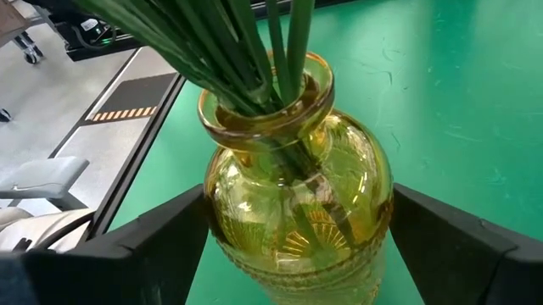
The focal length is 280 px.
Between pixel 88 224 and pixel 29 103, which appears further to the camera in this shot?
pixel 29 103

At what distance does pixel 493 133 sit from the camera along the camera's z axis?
200 millimetres

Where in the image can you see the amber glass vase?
(296,203)

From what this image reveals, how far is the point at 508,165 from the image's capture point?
18.0 cm

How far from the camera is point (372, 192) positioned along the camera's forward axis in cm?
8.7

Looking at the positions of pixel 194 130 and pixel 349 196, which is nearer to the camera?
pixel 349 196

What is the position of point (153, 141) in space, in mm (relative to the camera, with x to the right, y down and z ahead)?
(-132, -11, 311)

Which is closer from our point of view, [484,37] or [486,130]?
[486,130]

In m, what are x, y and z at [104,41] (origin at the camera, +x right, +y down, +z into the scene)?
(-0.298, -0.196, 0.491)

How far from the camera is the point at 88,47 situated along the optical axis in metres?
0.485

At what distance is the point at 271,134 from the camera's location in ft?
0.222

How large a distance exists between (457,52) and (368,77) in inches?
3.52

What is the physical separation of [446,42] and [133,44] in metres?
0.490

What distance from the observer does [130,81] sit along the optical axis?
2.278m

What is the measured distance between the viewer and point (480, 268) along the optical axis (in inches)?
2.53

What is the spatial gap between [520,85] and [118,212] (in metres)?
0.362

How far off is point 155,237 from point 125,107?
2232 millimetres

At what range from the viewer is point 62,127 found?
2035 millimetres
